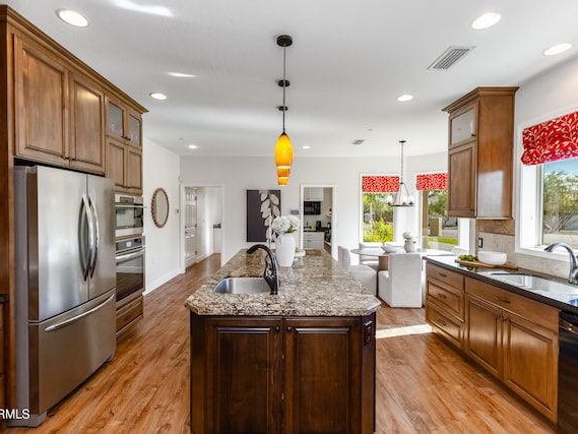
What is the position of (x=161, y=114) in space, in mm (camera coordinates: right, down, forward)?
(-1636, -1308, 3934)

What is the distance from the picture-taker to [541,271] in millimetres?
2808

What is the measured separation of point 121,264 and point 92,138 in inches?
48.1

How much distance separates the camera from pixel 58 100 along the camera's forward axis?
2289mm

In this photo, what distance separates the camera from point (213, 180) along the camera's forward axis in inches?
276

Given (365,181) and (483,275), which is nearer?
(483,275)

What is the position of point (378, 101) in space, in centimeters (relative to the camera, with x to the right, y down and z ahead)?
(100, -130, 352)

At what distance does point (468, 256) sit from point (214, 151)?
16.3 ft

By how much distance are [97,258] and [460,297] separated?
3.25m

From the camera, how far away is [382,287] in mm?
4977

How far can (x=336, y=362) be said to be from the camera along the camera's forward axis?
177 cm

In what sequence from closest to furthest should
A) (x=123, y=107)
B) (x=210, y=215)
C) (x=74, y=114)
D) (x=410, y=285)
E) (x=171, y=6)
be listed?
(x=171, y=6)
(x=74, y=114)
(x=123, y=107)
(x=410, y=285)
(x=210, y=215)

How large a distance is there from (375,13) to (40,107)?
7.60ft

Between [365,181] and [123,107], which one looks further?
[365,181]

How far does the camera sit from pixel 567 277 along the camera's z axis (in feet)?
8.48

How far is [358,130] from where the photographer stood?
15.8ft

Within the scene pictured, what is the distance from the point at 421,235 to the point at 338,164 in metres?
2.41

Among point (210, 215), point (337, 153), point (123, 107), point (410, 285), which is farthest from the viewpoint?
point (210, 215)

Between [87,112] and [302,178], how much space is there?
16.1 feet

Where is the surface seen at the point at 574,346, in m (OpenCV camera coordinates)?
(1.63, 0.74, 1.82)

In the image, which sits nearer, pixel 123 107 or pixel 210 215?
pixel 123 107

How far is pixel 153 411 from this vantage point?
221 centimetres

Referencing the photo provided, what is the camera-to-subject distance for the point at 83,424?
2063 mm
